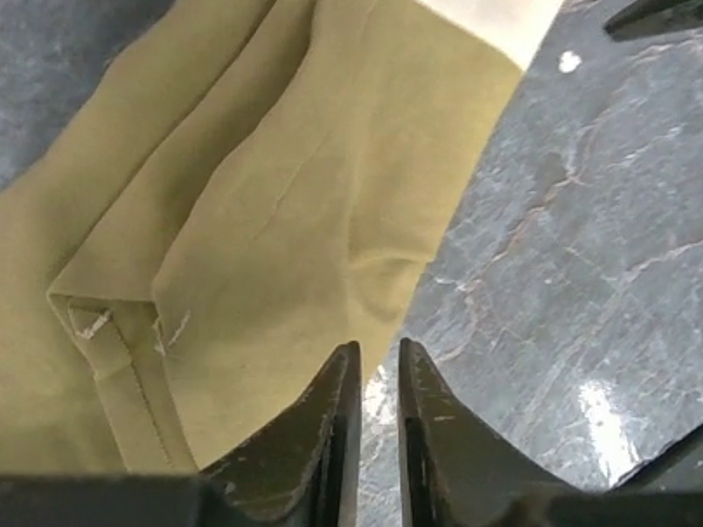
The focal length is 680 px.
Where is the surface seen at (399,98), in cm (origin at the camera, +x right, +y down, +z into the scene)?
(1.2, -4.2, 17.4)

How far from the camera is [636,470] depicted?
248 mm

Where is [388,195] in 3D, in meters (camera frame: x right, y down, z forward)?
(0.010, -0.017, 0.174)

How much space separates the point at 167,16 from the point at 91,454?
4.24 inches

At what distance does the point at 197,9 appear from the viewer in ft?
0.525

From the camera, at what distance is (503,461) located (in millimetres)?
84

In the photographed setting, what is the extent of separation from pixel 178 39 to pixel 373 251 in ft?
0.222

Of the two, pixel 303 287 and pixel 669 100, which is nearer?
pixel 303 287

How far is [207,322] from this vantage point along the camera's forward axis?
159 millimetres

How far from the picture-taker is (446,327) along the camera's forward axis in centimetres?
20.9

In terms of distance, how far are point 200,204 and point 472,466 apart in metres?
0.096

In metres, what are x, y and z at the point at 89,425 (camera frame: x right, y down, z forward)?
(-0.064, 0.040, 0.168)

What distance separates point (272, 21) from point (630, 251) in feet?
0.478

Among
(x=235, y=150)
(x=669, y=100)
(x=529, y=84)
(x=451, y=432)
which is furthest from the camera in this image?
(x=669, y=100)

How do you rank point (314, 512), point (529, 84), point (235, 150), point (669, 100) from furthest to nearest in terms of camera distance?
1. point (669, 100)
2. point (529, 84)
3. point (235, 150)
4. point (314, 512)

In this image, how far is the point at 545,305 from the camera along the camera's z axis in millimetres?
222

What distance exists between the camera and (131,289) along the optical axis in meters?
0.159

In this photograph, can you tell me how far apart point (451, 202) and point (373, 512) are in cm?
9.8

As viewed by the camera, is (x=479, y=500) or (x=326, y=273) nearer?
(x=479, y=500)

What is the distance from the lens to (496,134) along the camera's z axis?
0.206 meters

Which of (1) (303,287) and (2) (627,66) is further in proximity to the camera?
(2) (627,66)

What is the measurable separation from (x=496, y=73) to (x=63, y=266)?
12.1 centimetres

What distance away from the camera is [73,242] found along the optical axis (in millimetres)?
159
